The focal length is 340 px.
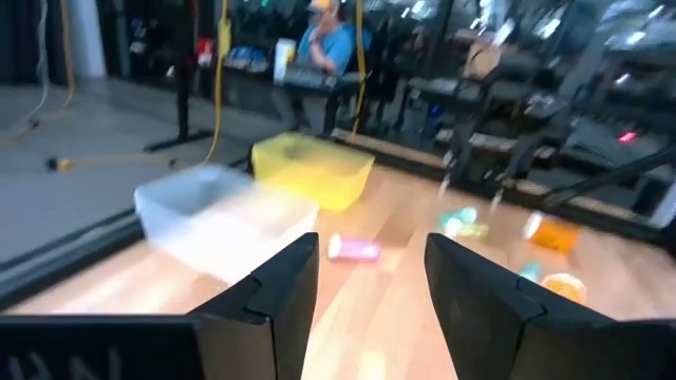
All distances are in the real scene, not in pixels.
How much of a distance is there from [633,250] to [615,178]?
5.70 inches

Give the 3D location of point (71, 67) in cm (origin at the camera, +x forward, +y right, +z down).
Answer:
(405.6, -323.5, -152.1)

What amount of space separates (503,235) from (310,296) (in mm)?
569

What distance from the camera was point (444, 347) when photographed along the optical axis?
34.5cm

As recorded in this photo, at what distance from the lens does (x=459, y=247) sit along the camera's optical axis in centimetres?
9.5

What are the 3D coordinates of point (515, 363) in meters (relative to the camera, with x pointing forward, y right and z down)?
(0.061, 0.031, 0.031)

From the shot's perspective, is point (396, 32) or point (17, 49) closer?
point (396, 32)

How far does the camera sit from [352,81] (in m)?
2.440

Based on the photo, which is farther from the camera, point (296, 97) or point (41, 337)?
point (296, 97)

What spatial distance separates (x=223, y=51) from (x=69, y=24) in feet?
9.565

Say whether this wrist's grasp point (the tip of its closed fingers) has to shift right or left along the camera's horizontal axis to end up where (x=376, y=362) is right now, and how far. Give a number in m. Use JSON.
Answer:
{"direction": "right", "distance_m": 0.023}

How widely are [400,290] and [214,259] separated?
0.218 meters

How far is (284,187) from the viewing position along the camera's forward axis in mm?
578

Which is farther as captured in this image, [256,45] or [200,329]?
[256,45]

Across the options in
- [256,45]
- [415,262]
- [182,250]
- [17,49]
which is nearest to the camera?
[182,250]

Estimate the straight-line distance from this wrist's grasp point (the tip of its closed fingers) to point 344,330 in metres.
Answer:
0.263

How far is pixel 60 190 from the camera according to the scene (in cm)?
227.6

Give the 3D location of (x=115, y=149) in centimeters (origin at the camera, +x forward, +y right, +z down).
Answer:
(298.8, -198.6, -39.1)

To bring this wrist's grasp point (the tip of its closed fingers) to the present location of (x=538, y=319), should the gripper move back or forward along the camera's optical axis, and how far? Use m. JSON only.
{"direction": "back", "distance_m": 0.052}

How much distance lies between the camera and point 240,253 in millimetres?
349

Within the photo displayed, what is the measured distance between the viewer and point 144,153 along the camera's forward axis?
9.856 feet

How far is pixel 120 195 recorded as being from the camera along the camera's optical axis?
7.697 feet

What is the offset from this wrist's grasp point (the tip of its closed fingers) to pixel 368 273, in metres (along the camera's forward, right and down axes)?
(0.323, 0.024, 0.082)

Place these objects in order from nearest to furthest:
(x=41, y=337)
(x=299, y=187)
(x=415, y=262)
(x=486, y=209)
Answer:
(x=41, y=337) → (x=415, y=262) → (x=299, y=187) → (x=486, y=209)

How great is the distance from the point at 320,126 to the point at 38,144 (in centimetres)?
244.3

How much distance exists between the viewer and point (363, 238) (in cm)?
50.6

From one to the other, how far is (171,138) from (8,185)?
134.4 cm
